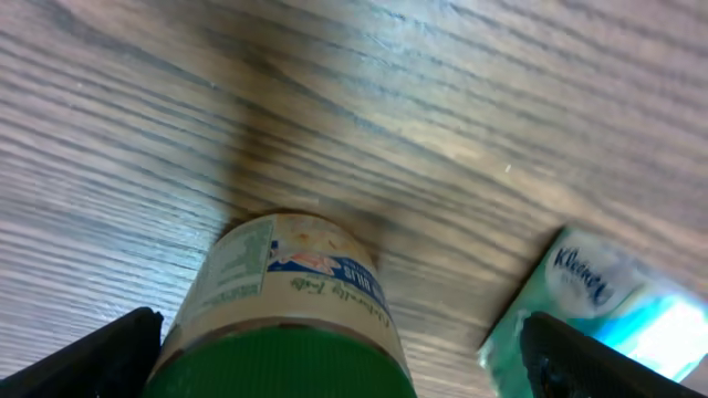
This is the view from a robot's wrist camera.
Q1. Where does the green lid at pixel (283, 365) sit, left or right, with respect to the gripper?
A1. left

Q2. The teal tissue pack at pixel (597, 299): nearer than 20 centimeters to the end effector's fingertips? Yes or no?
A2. yes

